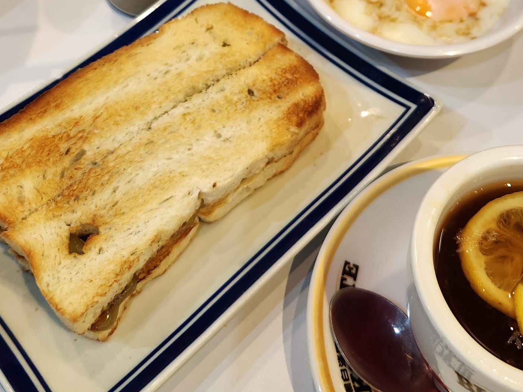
Q: What is the length of the toasted sandwich near (137, 161) at its widest or tallest, whichever is longer? I need it in centimetres. Roughly is fine.
A: 13 cm
Q: Identify whichever of the toasted sandwich near (137, 161) and the metal spoon lies farther from the camera.
A: the toasted sandwich
Q: i need the depth for the toasted bread slice near (100, 111)
I need it in centimetres. Roughly is fine.
A: 27 cm
